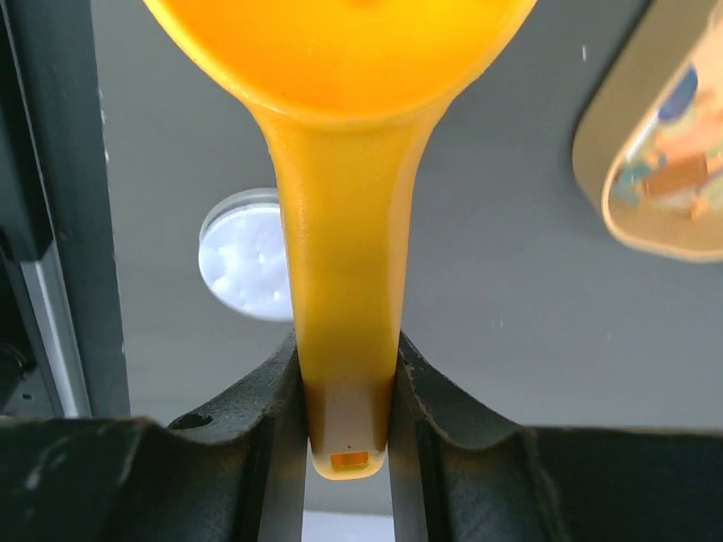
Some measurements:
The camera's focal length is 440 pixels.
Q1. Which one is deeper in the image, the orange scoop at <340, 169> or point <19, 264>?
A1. I'd go with point <19, 264>.

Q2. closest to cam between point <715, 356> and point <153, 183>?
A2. I'd say point <153, 183>.

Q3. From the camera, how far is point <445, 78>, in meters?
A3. Depth: 0.067 meters.

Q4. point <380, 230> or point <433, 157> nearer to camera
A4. Point <380, 230> is nearer the lens.

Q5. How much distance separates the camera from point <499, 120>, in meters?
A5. 0.202 meters or so.

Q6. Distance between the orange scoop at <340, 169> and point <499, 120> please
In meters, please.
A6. My estimate is 0.153 meters.

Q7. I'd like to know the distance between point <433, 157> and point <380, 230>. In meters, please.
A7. About 0.142 meters.

